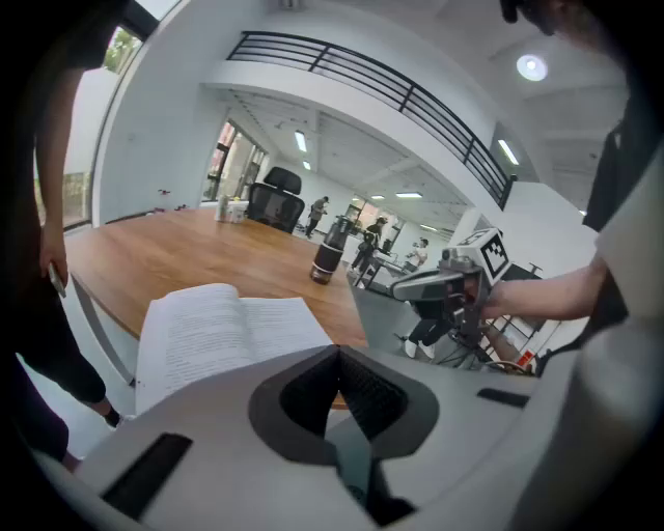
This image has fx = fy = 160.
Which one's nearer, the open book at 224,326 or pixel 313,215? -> open book at 224,326
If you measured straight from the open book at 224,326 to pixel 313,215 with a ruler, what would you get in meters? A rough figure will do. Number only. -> 4.4
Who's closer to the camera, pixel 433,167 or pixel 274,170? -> pixel 274,170
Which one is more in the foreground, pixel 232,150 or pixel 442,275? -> pixel 442,275
